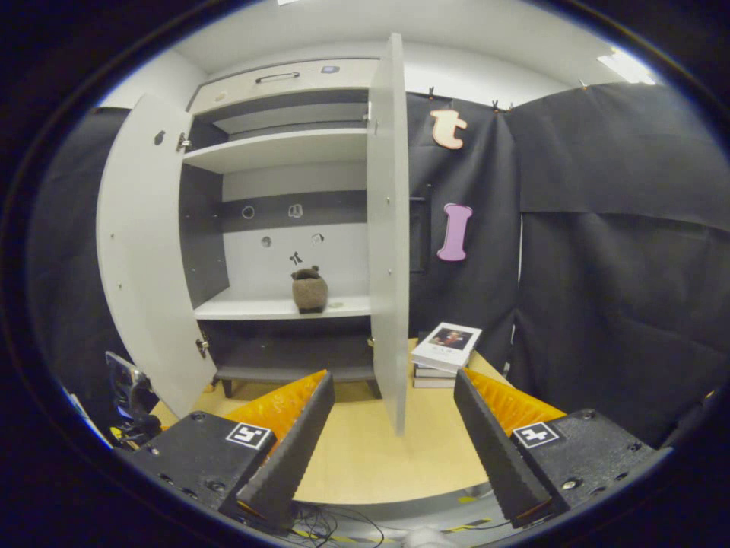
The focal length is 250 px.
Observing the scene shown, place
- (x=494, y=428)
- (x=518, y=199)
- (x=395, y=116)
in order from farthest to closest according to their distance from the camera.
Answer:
(x=518, y=199) > (x=395, y=116) > (x=494, y=428)

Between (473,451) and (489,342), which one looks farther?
(489,342)

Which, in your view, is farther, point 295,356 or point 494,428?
point 295,356

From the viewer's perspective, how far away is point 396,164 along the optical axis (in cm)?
24.2

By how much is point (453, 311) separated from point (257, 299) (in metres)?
0.915

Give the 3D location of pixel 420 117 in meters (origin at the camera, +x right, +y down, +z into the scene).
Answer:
(0.249, -0.880, 0.937)

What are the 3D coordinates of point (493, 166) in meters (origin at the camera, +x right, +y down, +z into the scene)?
(0.629, -0.627, 0.984)

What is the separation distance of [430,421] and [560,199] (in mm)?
1049

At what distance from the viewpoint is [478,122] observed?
92.6 centimetres

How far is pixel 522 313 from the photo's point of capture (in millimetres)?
1066

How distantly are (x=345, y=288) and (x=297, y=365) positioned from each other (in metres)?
0.290

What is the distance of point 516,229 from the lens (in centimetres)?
102.0

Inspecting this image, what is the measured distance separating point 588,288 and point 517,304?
501 millimetres

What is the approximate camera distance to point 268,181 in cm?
70.2

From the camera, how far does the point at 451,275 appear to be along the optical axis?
43.37 inches

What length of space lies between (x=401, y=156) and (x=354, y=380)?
0.553 meters

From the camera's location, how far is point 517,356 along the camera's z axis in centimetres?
109.8

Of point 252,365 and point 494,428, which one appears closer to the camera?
point 494,428

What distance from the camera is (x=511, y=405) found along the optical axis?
0.083 metres

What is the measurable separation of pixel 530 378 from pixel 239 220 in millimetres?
1568

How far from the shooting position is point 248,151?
0.475 metres

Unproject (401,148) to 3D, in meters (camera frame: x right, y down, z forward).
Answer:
(0.038, -0.162, 0.238)

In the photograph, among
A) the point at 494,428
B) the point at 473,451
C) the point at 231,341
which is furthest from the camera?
the point at 231,341
